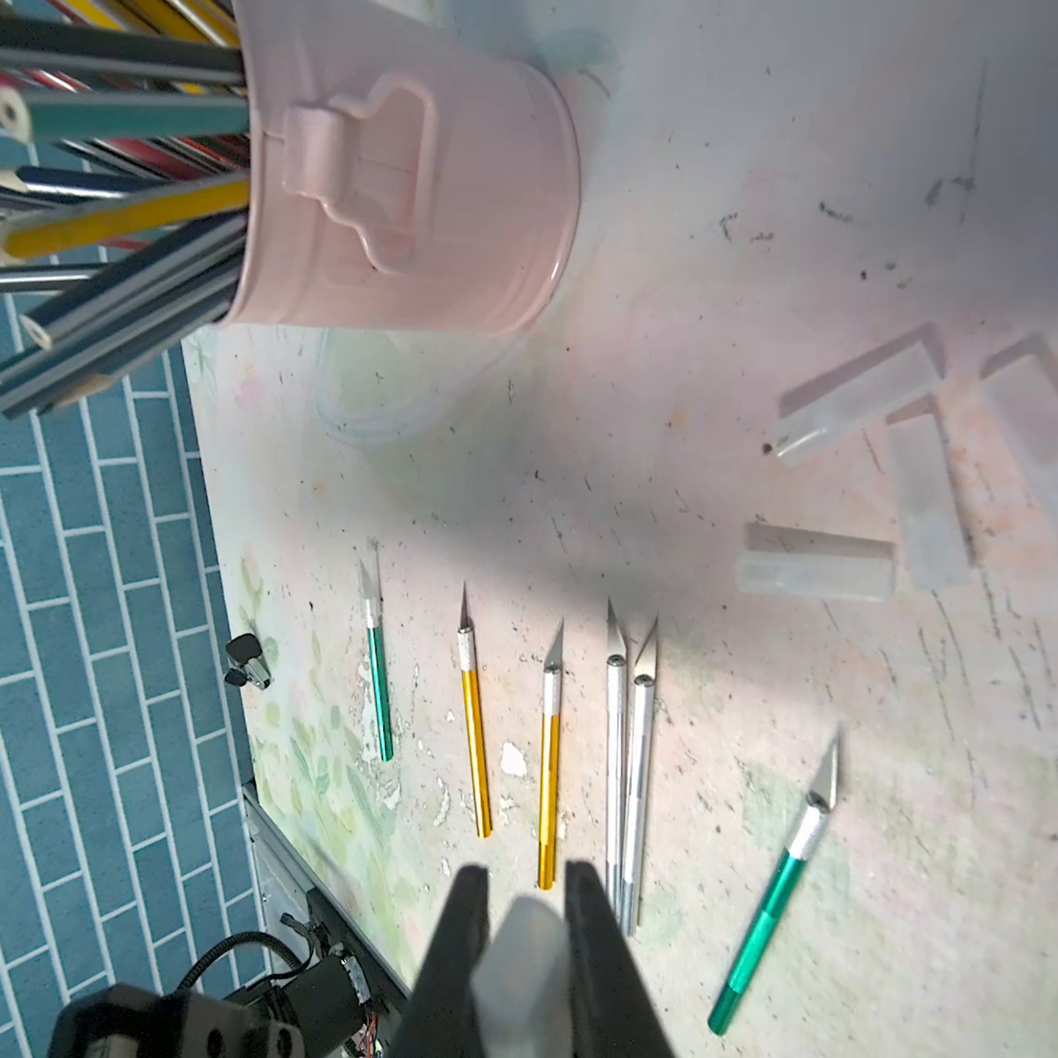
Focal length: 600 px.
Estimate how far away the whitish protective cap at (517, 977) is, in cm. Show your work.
True span: about 1.2 cm
Edge pixels: (471, 979), (569, 976)
Span in the image = sqrt((569 - 471)^2 + (979 - 976)^2) = 98 px
Distance = focal length * true span / span in the image = 600 * 1.2 / 98 = 7.3 cm
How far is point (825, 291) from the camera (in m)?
0.16
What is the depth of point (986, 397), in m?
0.14
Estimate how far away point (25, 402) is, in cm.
14.4
